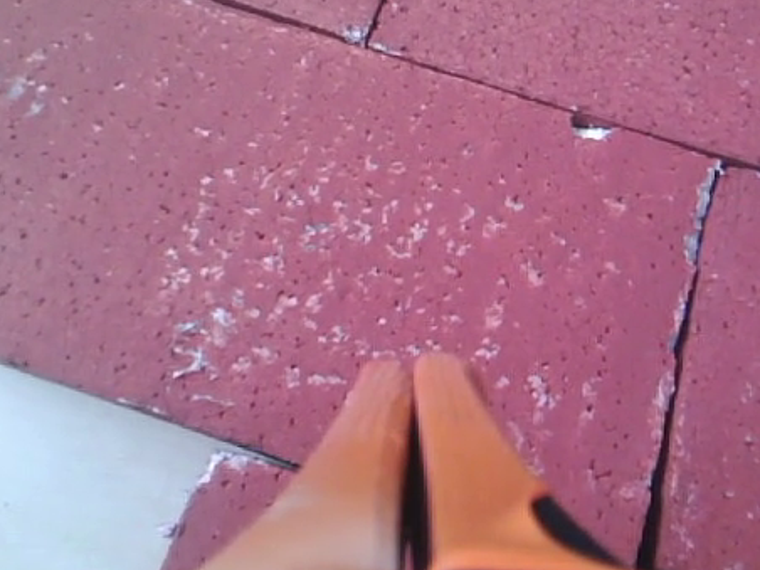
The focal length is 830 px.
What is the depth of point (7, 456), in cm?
25.3
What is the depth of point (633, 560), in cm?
20.6
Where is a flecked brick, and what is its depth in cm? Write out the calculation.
Location: (179, 205)
Edge pixels: (227, 437), (346, 46)
Size in pixels = sqrt((346 - 227)^2 + (437 - 46)^2) = 409 px
Real size: about 11.7 cm
Distance from the camera = focal length * real size / size in pixels = 830 * 11.7 / 409 = 23.7 cm
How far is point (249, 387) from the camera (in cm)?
21.7
